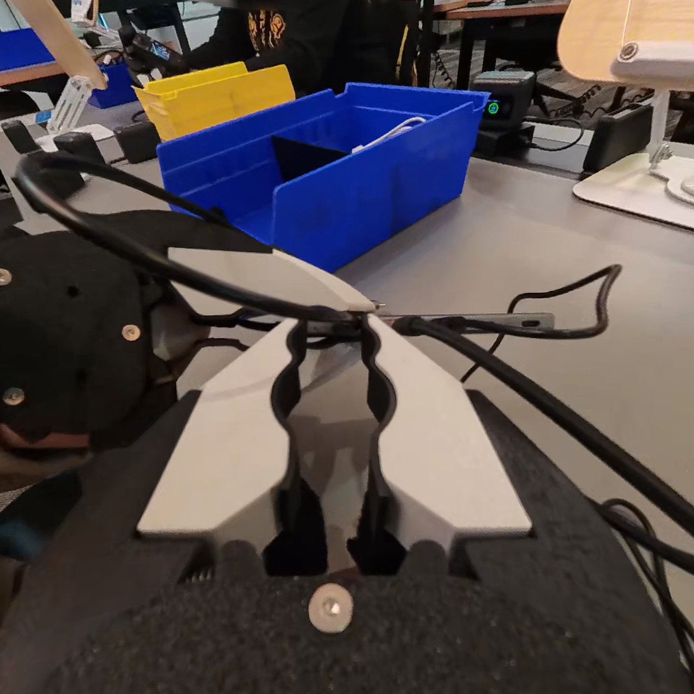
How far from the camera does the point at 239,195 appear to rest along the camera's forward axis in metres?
0.458

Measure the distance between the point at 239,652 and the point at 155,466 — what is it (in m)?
0.040

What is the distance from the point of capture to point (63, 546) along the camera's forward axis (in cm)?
5.9

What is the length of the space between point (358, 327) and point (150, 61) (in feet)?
3.954

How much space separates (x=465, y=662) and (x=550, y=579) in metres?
0.021

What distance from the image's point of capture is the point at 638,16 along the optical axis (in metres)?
0.319

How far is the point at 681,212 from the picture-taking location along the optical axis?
14.69 inches

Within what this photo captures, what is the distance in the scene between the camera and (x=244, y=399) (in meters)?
0.090

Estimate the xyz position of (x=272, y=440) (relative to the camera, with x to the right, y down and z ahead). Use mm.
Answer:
(-16, 20, 79)

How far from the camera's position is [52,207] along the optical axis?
8.6 cm

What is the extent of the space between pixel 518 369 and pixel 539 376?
0.014 metres

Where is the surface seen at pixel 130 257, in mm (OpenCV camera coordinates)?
(-60, -25, 100)

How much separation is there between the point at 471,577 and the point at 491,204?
451 mm

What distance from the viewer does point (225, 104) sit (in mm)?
771

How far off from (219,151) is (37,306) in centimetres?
36.9

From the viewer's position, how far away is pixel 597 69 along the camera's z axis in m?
0.341

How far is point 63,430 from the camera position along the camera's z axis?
12.7 centimetres

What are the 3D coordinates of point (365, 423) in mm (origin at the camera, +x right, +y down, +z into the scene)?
(12, 49, 237)
